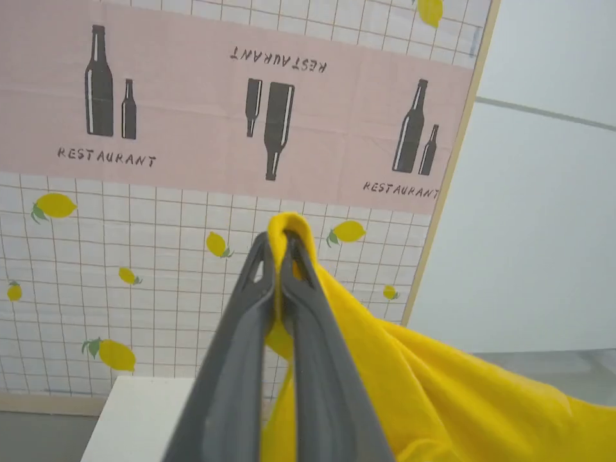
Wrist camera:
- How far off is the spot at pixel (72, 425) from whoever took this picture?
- The spot at pixel (72, 425) has a depth from the camera of 0.705 m.
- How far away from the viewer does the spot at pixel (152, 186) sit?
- The spot at pixel (152, 186) has a depth from the camera of 0.571 m.
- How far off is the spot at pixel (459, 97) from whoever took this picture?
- The spot at pixel (459, 97) is at a depth of 0.657 m.
